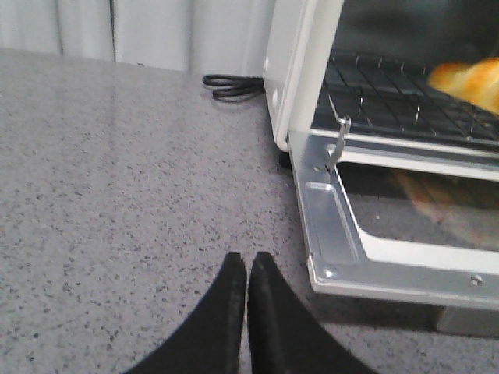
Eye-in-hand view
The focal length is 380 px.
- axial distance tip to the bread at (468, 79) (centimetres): 21.9
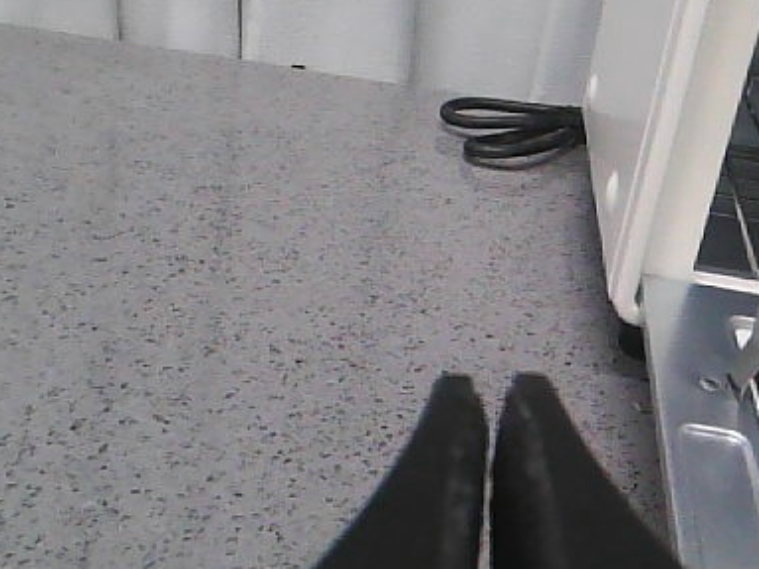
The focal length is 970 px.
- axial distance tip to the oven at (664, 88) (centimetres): 20.6
